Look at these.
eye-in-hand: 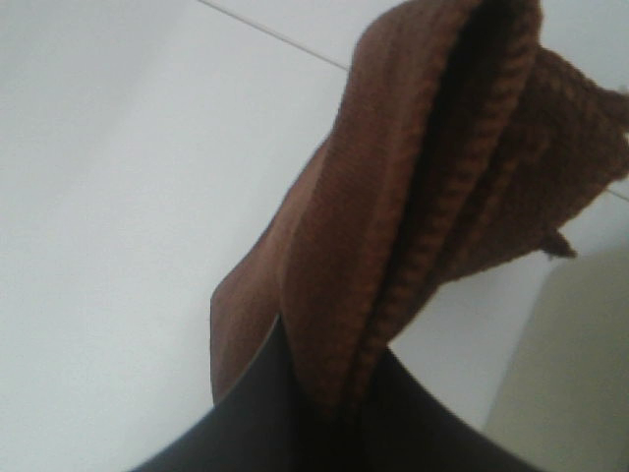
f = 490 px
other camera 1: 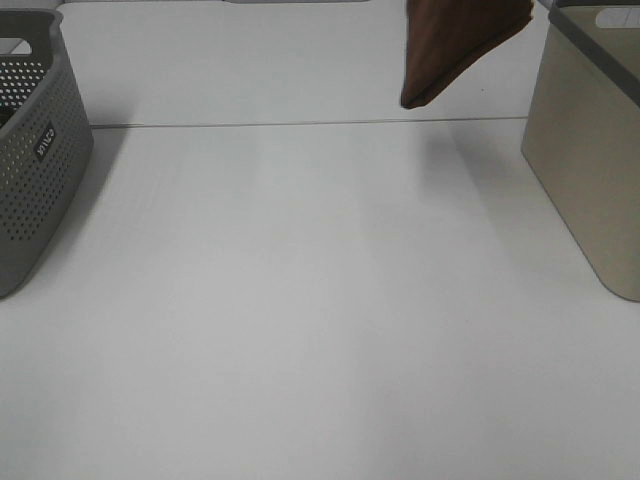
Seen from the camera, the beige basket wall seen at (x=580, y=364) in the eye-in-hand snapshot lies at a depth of 40.4 cm.
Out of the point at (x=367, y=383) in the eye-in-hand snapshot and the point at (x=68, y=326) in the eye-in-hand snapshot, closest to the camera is the point at (x=367, y=383) in the eye-in-hand snapshot.
